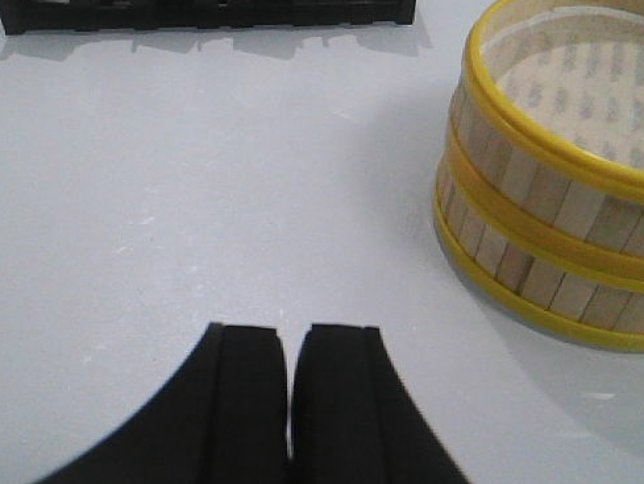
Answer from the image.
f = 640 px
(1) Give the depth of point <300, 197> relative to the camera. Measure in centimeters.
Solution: 48.3 centimeters.
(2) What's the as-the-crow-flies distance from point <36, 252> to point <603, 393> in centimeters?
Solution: 36.9 centimeters.
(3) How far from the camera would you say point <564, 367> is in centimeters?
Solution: 39.4 centimeters.
